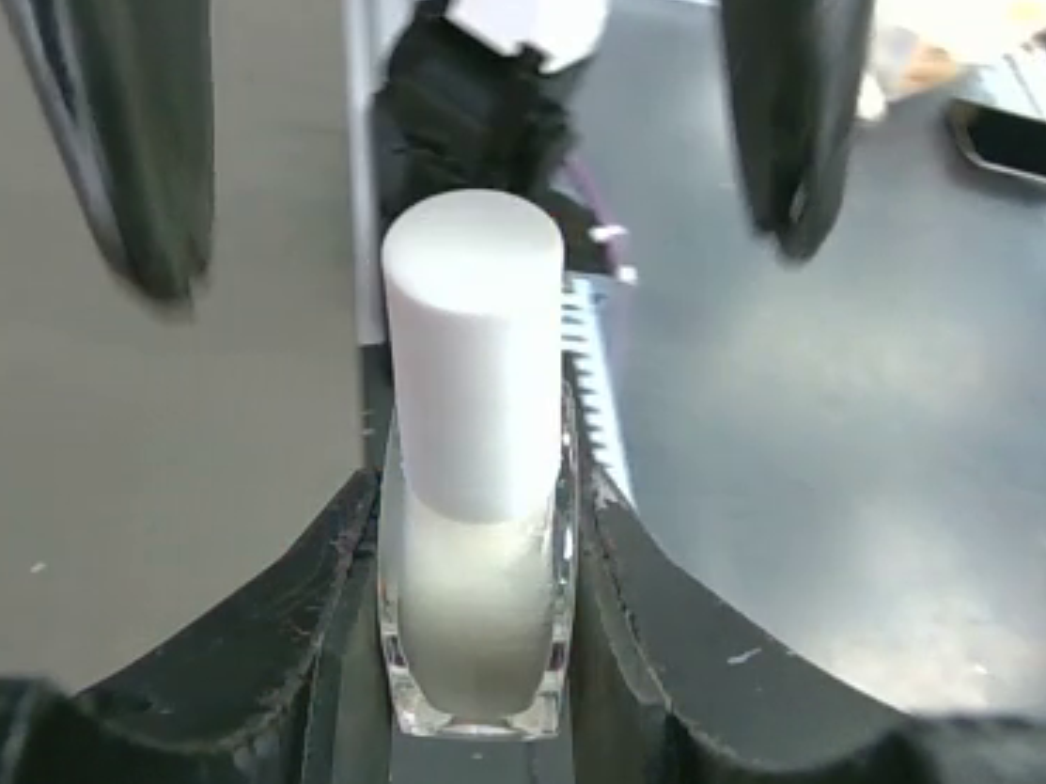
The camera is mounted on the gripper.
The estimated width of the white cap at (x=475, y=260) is 1.4 cm.
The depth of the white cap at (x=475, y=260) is 9.1 cm.
